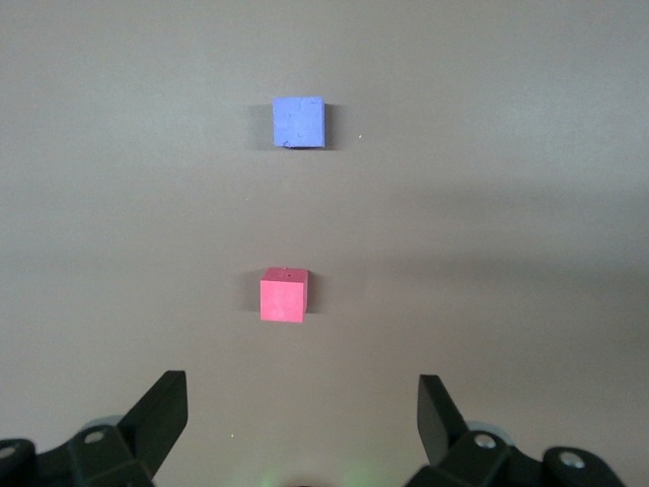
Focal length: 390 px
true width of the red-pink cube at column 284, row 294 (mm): 66
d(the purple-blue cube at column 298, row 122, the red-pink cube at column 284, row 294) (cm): 22.8
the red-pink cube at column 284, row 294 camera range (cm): 54.1
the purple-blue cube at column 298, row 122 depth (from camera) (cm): 48.6
